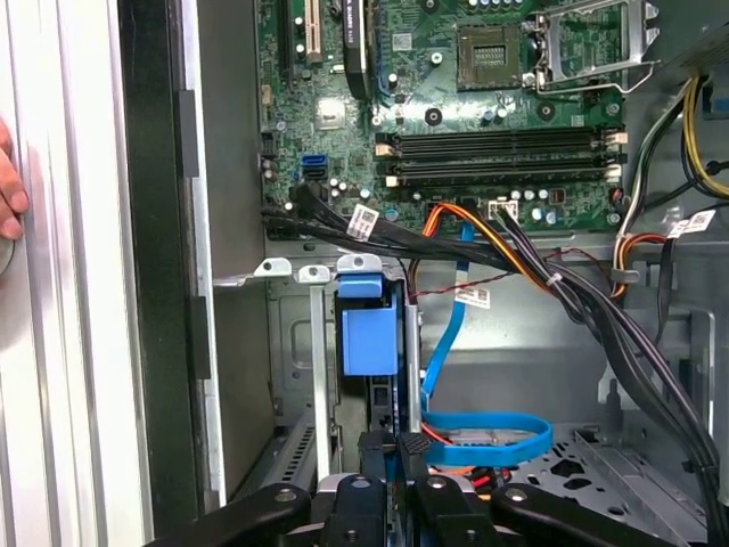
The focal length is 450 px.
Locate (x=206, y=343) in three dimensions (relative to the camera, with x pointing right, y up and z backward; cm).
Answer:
(-5.9, -2.4, -17.2)

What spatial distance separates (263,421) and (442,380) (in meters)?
0.132

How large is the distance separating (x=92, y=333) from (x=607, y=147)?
0.402 metres

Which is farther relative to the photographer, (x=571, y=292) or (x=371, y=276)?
(x=571, y=292)

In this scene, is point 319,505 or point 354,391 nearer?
point 319,505

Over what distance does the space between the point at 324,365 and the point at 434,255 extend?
110mm

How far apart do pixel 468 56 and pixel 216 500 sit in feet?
0.979

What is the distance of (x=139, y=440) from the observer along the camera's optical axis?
358 millimetres

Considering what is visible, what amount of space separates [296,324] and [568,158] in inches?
8.69

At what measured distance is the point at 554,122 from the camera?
0.990 feet

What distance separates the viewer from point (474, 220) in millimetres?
266

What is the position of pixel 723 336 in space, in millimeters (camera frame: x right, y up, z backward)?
(171, -27, -212)

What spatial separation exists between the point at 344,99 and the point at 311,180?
0.060 meters

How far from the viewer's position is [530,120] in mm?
303

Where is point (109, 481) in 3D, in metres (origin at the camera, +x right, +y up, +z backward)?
(-0.205, -0.163, -0.362)

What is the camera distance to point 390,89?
1.009 ft

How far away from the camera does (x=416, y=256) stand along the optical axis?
26.0 centimetres

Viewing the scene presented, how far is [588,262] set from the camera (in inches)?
12.37

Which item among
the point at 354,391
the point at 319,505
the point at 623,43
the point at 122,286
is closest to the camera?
the point at 319,505

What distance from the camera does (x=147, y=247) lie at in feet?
0.538

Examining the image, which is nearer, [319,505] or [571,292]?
[319,505]

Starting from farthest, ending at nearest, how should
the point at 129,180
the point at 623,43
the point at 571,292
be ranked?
the point at 623,43, the point at 571,292, the point at 129,180

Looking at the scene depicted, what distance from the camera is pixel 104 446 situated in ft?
1.184
